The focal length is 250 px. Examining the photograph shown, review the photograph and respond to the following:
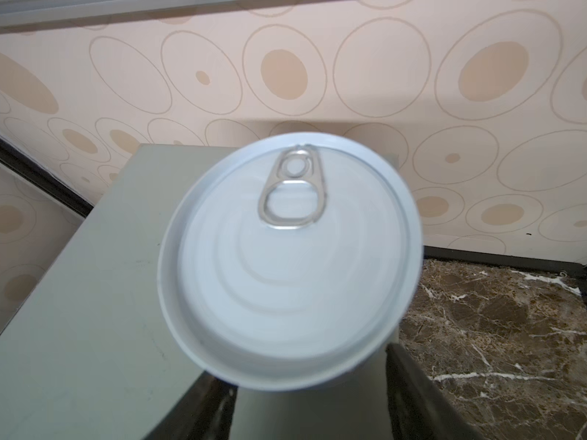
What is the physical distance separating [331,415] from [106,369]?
0.362 ft

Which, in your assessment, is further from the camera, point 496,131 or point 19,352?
point 496,131

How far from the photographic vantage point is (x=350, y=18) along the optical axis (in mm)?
233

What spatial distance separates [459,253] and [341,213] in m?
0.509

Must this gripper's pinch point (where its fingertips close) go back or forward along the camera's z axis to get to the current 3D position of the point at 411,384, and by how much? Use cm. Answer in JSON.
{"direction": "back", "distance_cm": 2.6}

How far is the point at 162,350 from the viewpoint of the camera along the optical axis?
12.7 cm

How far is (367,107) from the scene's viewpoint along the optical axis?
0.304m

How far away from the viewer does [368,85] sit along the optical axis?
280 millimetres

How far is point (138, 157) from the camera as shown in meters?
0.211

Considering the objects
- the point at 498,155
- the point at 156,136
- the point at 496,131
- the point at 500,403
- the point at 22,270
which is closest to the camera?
the point at 496,131

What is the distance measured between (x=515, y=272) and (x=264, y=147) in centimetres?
54.4

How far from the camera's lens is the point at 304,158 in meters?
0.096

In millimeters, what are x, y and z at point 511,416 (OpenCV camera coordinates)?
(314, 265, 332)

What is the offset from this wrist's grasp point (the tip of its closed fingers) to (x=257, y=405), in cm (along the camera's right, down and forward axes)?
(-2.1, 2.4, 1.2)

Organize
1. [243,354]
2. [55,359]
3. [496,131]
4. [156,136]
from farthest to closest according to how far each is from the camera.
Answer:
[156,136] → [496,131] → [55,359] → [243,354]

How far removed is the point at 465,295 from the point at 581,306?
17.9 centimetres

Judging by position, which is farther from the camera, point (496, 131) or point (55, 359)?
point (496, 131)

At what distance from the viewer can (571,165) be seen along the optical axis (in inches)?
11.35

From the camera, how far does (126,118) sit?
43.5cm

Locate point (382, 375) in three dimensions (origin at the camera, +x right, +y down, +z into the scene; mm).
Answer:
(38, 61, 102)

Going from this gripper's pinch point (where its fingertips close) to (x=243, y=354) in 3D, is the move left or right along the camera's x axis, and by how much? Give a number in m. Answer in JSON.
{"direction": "left", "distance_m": 0.020}

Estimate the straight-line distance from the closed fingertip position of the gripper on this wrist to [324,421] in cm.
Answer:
2.7

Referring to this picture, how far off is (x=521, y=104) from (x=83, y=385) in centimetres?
41.9

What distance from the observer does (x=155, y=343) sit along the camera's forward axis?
0.425ft

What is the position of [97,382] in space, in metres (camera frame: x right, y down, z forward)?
(-0.093, 0.073, 0.126)

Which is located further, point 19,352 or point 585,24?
point 585,24

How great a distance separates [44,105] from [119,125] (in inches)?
5.01
